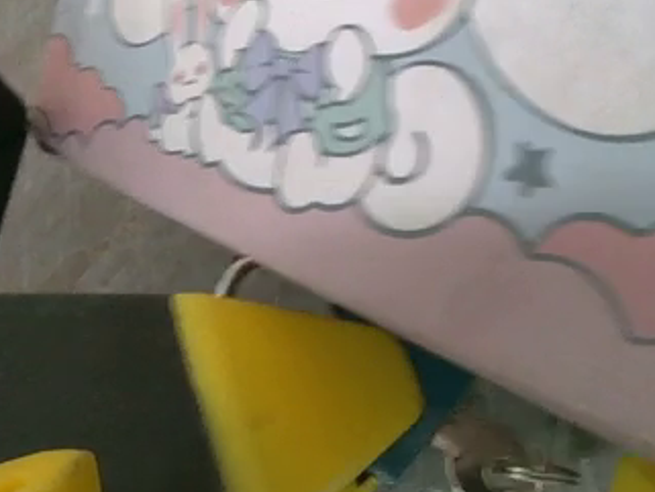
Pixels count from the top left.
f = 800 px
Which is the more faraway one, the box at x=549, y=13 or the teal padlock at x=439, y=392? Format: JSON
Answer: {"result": "teal padlock"}
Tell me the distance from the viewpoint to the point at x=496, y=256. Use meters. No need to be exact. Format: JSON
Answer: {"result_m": 0.09}
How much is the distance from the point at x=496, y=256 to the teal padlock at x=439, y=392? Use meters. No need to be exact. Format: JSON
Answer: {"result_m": 0.05}
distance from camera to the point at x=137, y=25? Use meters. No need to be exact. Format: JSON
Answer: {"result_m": 0.15}
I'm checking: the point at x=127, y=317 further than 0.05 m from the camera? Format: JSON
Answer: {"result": true}
